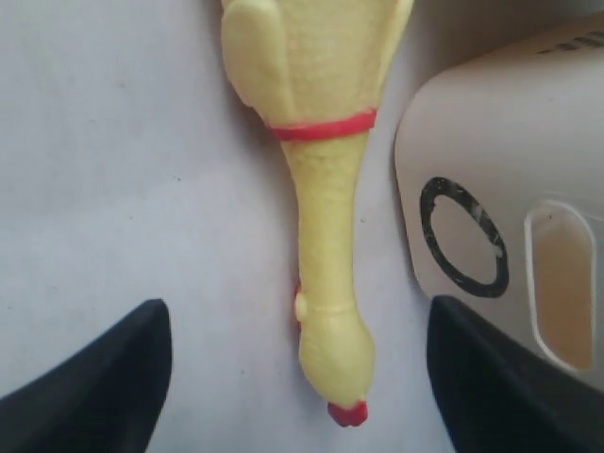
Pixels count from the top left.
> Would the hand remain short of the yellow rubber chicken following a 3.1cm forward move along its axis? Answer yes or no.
yes
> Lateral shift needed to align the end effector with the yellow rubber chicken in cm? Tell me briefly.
That's 0.4cm right.
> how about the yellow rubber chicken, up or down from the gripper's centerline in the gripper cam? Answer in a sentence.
It has to go up to point at the yellow rubber chicken.
